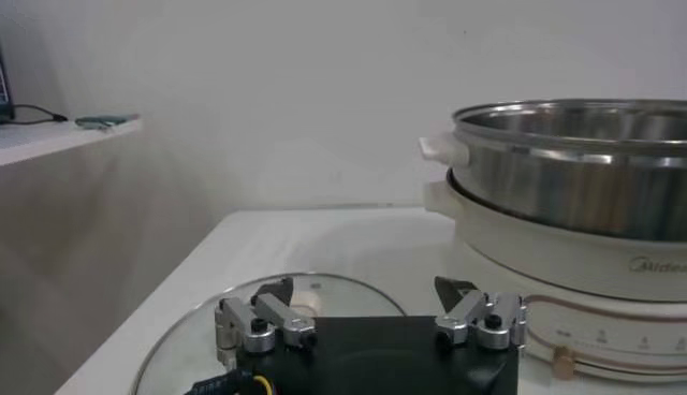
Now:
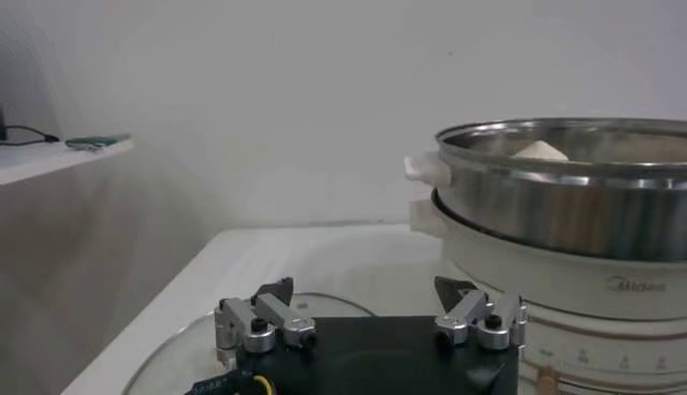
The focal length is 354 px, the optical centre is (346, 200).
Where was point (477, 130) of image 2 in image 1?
[494, 111]
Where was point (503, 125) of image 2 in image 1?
[521, 106]
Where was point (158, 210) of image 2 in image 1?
[167, 192]
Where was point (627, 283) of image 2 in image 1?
[649, 264]
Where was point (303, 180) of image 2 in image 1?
[312, 162]
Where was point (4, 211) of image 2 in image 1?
[15, 192]
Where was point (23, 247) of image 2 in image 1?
[34, 227]
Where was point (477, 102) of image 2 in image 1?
[490, 83]
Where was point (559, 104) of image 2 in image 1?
[575, 86]
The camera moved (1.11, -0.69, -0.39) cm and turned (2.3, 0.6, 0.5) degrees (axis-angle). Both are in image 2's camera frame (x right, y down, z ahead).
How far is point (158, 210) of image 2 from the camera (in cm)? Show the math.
Match in image 1: (167, 192)
Lens distortion: small
With the camera's turn undone = (167, 192) rotated by (-2.3, -0.6, -0.5) degrees = (162, 208)
Shift in x = 162 - 158 = 4 px, too small to triangulate
Depth ≈ 76.7 cm
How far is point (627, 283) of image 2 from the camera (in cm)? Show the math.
Match in image 1: (649, 264)
Lens distortion: small
With the camera's turn undone = (649, 264) rotated by (-2.3, -0.6, -0.5) degrees = (646, 276)
Shift in x = 646 - 627 = 19 px
Pixels from centre = 646 - 346 = 300 px
Depth = (focal length × move right - pixels from centre × move ahead) / shift = (354 × 1.11 - 300 × (-0.39)) / 19 = (392.94 - (-117)) / 19 = 509.94 / 19 = 26.8 cm
